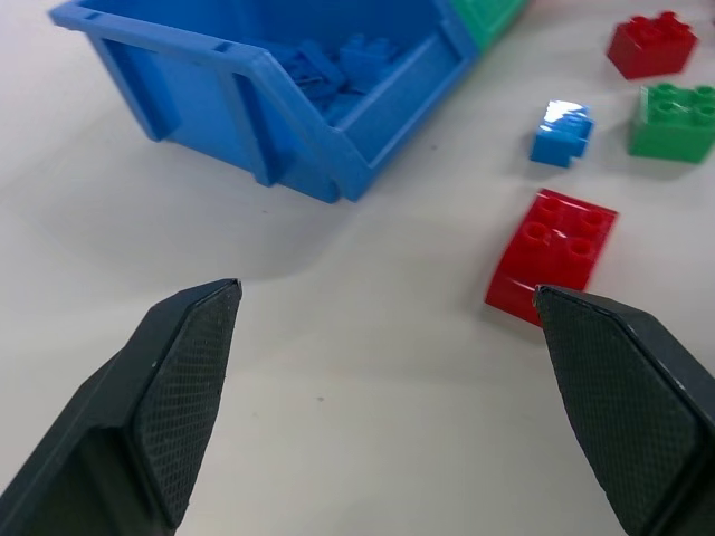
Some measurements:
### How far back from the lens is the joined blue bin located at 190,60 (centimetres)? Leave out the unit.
18

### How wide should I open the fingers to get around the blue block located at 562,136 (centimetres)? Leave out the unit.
2

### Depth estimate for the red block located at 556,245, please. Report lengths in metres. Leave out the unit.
0.17

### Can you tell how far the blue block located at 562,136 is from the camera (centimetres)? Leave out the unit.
21

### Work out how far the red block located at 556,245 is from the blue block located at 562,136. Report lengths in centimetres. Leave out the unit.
7

